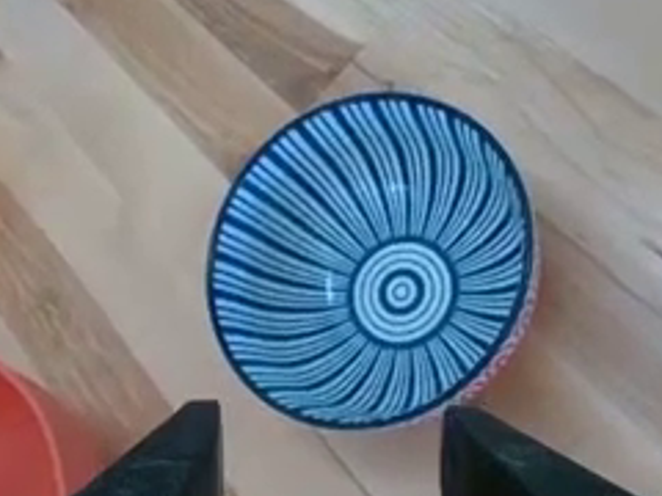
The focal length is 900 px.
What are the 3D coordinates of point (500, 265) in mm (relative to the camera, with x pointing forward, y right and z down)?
(327, 60, 7)

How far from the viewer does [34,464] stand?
0.392 meters

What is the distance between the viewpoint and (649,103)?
34.0 cm

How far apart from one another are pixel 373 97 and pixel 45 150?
0.215m

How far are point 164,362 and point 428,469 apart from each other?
130mm

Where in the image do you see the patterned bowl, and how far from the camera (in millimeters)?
(370, 298), 352 millimeters

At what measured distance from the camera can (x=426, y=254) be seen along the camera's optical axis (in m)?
0.348

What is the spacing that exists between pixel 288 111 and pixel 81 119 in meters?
0.121

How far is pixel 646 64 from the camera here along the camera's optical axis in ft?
1.130

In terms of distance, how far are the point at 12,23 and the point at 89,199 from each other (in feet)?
0.439

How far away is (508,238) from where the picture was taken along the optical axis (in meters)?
0.316

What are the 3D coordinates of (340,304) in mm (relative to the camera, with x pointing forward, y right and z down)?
(354, 3, 23)

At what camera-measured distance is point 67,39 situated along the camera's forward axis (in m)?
0.477

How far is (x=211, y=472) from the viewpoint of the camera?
3.52 inches

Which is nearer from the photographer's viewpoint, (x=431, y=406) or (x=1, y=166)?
(x=431, y=406)

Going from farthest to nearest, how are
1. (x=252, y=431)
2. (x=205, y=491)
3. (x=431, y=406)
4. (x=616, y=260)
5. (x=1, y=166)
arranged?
(x=1, y=166), (x=252, y=431), (x=616, y=260), (x=431, y=406), (x=205, y=491)

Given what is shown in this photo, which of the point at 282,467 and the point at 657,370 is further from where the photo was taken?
the point at 282,467

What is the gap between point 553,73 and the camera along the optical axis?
14.13 inches
